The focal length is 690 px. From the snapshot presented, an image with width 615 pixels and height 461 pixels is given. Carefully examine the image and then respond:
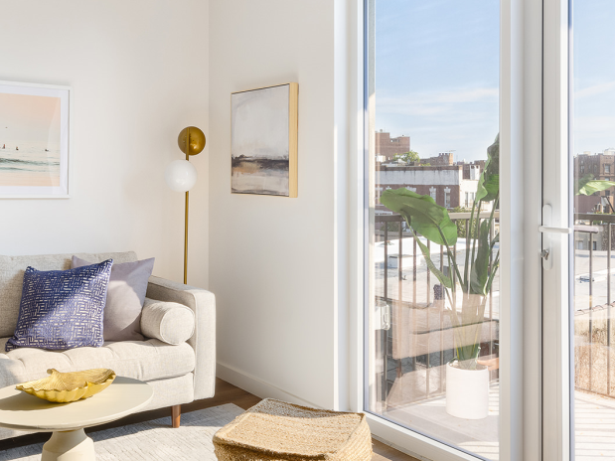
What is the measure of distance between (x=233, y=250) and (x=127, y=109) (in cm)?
111

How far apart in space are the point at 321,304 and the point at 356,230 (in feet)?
1.43

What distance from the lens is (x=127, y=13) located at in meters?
4.17

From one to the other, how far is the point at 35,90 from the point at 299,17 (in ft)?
5.10

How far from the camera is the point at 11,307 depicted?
348 cm

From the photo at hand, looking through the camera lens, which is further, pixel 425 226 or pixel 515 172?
pixel 425 226

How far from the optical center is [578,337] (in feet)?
9.20

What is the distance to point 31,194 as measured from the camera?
3.82m

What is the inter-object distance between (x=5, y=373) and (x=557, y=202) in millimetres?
2365

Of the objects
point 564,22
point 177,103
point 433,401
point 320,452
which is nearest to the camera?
point 320,452

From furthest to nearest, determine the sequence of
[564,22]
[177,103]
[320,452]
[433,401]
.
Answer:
[177,103] > [433,401] > [564,22] > [320,452]

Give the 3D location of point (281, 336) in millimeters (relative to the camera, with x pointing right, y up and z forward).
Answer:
(-163, -601, 4026)

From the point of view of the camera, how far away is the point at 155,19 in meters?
4.30

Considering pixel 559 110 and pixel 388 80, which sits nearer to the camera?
pixel 559 110

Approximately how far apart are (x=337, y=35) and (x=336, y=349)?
1.62m

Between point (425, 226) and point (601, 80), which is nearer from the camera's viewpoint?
point (601, 80)

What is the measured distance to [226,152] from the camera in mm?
4396

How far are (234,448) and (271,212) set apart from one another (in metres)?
1.88

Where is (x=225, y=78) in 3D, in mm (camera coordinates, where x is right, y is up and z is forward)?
(-539, 978, 4387)

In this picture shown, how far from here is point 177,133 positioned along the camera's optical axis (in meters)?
4.43

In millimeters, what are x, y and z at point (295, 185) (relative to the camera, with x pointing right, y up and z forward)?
(-78, 254, 3855)

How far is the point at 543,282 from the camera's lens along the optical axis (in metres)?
2.88

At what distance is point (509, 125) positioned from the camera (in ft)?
9.27
